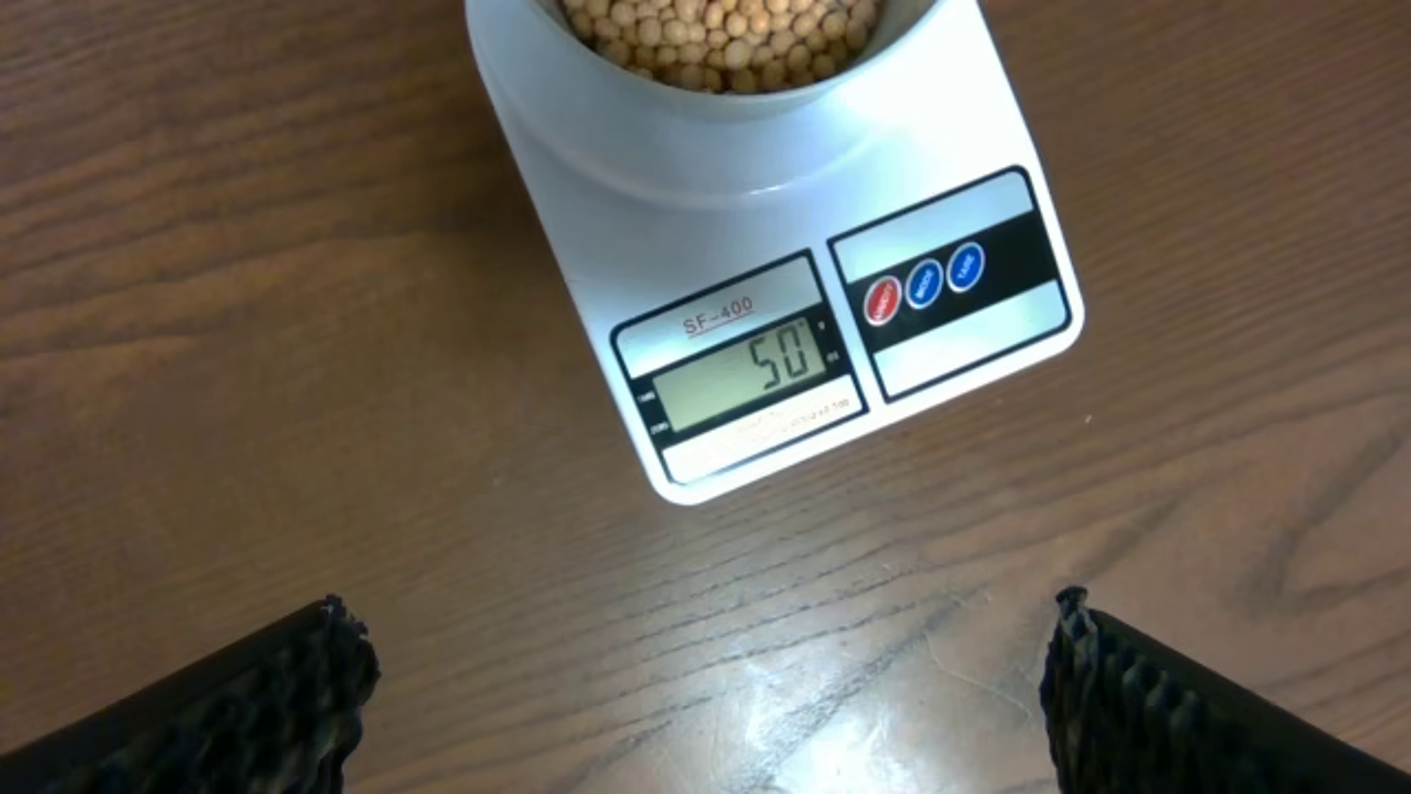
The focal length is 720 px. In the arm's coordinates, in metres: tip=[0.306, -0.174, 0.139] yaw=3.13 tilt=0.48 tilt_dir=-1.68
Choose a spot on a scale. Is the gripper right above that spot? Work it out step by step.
Scale: at (810, 252)
Going straight down, the gripper lands at: (683, 508)
Error right in the picture ≈ 0.037 m
Error up in the picture ≈ 0.081 m
Picture right, in the arm's axes = (cos(yaw), sin(yaw)) = (cos(3.13), sin(3.13)) = (-1.000, 0.012)
Picture up, in the arm's axes = (-sin(yaw), cos(yaw)) = (-0.012, -1.000)
Move = error right * picture right + error up * picture up = 0.037 * (-1.000, 0.012) + 0.081 * (-0.012, -1.000) = (-0.038, -0.081) m
Target = tip + move = (0.306, -0.174) + (-0.038, -0.081) = (0.268, -0.255) m
Length of the move = sqrt((-0.038)^2 + (-0.081)^2) = 0.089 m
Lined up (within 0.02 m)? 0.089 >= 0.02, so no
